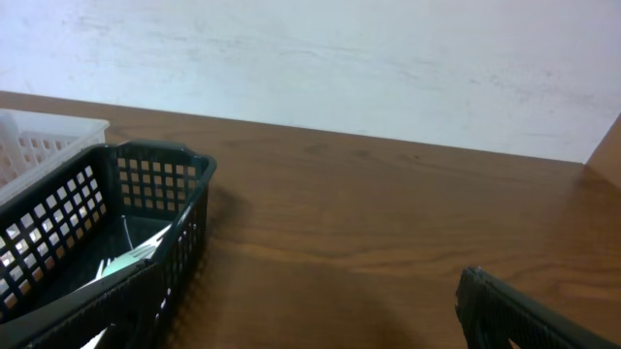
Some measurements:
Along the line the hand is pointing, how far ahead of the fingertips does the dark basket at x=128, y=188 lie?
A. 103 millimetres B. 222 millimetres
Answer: B
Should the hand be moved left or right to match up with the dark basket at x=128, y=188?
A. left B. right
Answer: A
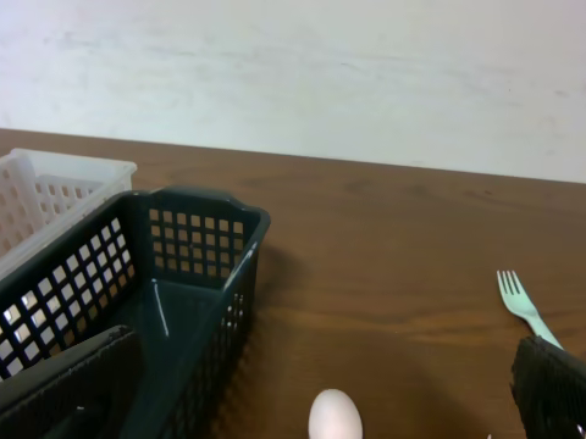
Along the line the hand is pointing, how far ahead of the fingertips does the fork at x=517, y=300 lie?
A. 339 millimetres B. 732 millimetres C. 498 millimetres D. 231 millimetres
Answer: D
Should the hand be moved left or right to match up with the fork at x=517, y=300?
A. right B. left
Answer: A
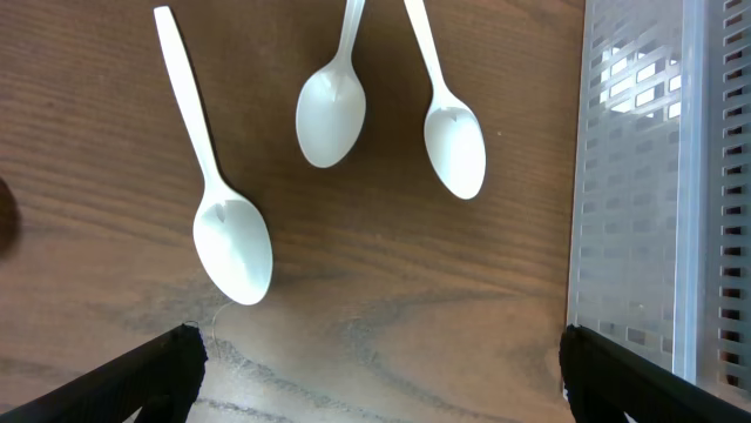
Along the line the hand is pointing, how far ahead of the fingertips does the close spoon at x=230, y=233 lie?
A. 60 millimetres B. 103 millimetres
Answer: B
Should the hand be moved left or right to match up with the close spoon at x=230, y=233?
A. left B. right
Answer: A
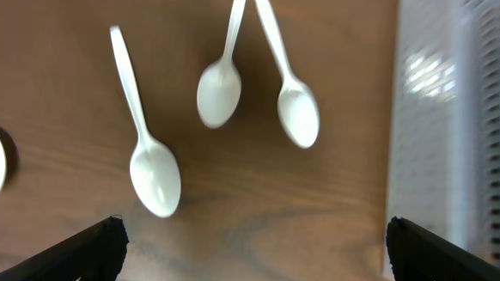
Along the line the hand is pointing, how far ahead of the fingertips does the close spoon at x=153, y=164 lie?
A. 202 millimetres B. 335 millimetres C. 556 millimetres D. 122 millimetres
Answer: D
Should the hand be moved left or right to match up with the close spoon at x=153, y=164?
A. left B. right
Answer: A
